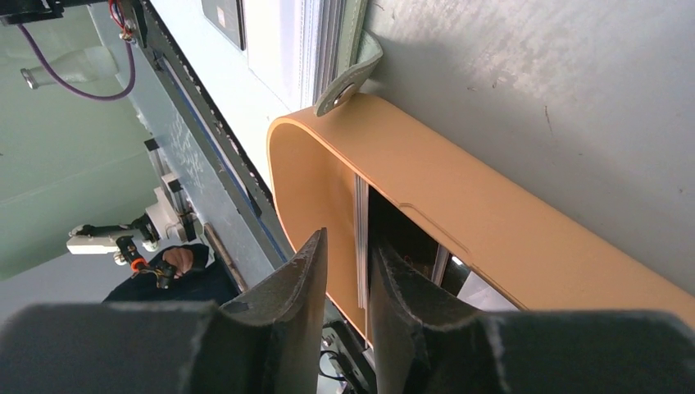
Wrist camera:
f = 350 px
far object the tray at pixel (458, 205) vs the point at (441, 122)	point at (441, 122)
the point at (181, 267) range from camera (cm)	102.1
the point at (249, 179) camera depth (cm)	36.3
